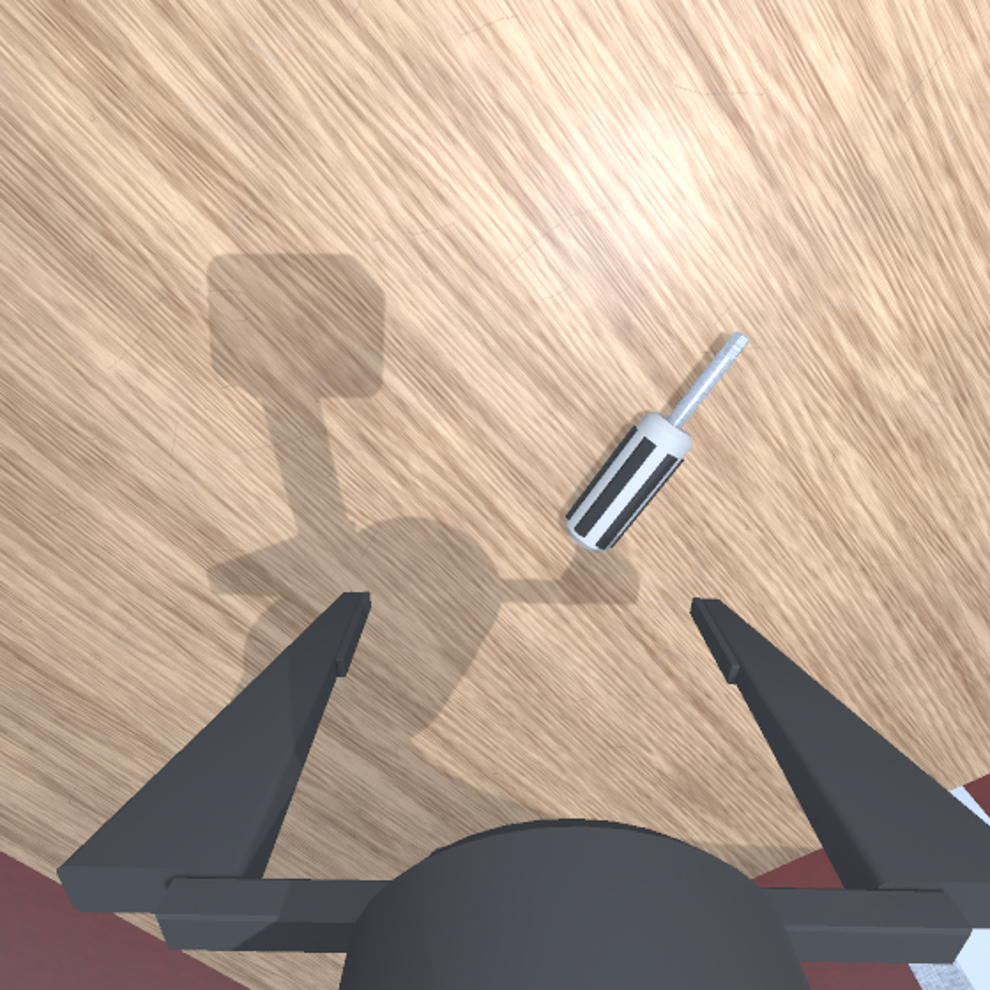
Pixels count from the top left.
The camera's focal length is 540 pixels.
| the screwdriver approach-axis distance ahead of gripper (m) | 0.081 |
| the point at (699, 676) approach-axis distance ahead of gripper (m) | 0.104 |
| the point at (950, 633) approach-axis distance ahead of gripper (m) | 0.101 |
